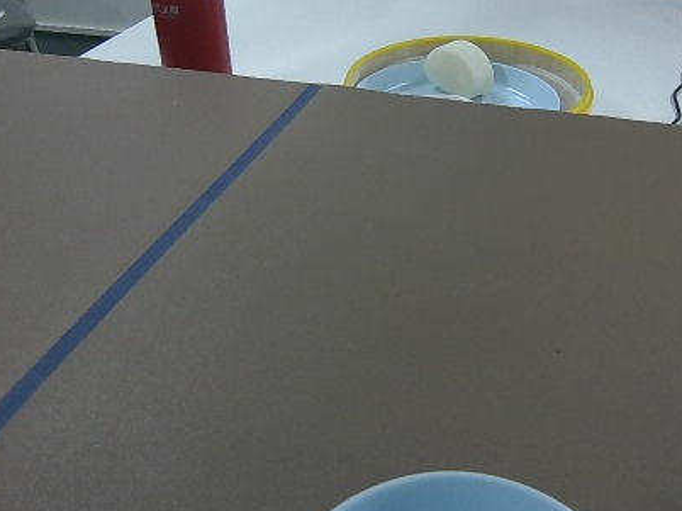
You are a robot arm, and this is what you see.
How far would I have to move to get from the surface at 463,106 to the surface at 139,428 in a straight line?
approx. 321 mm
Given the surface at 536,75 and the surface at 463,347, return the one closer to the camera.
the surface at 463,347
How far is the surface at 536,75 to the surface at 55,61?
approx. 416 mm
how far between the surface at 463,347 and the surface at 559,257
approx. 84 mm
So how far away from us is the surface at 559,257 in this picture?
approx. 387 mm
What's the z-distance of the surface at 55,61 from the camera?
approx. 632 mm
